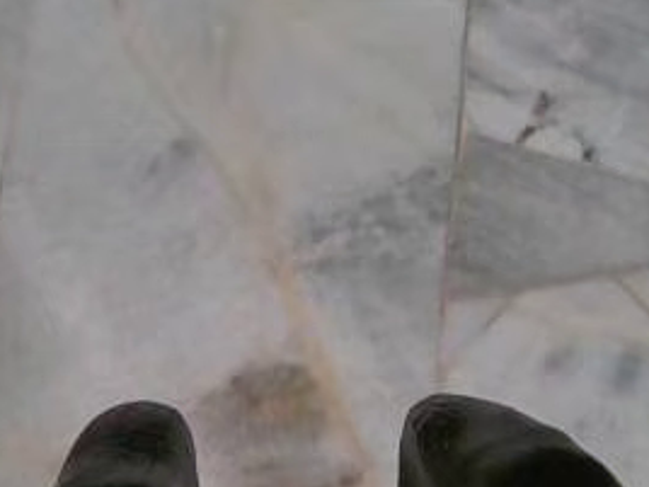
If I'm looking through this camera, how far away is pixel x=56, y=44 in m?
Roughly 0.725 m
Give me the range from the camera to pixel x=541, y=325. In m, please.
Roughly 0.743 m
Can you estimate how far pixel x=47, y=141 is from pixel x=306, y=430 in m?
Roughly 0.279 m
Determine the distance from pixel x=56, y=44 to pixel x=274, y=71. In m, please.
Roughly 0.163 m
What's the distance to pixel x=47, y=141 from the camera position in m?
Roughly 0.703 m
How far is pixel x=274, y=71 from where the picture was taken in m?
Roughly 0.753 m
